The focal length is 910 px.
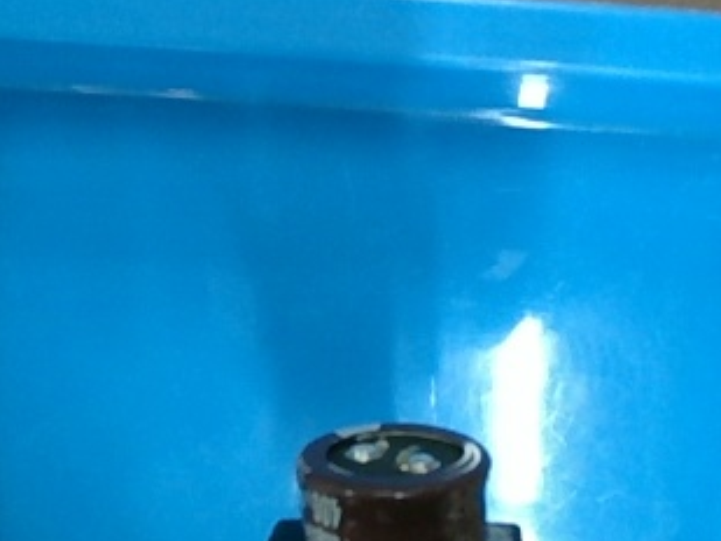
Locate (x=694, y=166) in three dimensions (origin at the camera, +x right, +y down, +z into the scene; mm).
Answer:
(79, -24, 206)

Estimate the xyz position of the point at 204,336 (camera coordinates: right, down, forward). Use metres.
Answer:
(-0.036, 0.016, 0.217)

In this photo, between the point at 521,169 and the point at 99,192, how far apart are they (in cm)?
9.6

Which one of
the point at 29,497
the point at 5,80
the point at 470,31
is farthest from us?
the point at 29,497

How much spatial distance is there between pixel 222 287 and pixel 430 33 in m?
0.079

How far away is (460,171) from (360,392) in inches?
2.29

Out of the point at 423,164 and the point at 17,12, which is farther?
the point at 423,164

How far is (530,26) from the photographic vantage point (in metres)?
0.172

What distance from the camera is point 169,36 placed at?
17.4 centimetres

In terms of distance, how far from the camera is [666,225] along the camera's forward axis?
8.23 inches

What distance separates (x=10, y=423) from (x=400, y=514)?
13.1 cm

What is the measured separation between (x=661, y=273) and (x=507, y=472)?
0.062 m

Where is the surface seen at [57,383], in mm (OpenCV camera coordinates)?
(-71, 27, 220)

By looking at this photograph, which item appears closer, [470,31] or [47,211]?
[470,31]

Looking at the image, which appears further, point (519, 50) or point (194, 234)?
point (194, 234)

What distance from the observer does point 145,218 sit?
212mm

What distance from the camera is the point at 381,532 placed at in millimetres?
126

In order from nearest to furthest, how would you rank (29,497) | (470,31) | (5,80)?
(470,31) → (5,80) → (29,497)

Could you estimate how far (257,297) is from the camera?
0.215 metres

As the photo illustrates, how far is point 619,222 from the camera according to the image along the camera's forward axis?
209mm

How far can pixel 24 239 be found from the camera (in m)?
0.214

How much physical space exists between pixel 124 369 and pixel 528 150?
0.108m

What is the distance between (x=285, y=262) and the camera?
0.213m
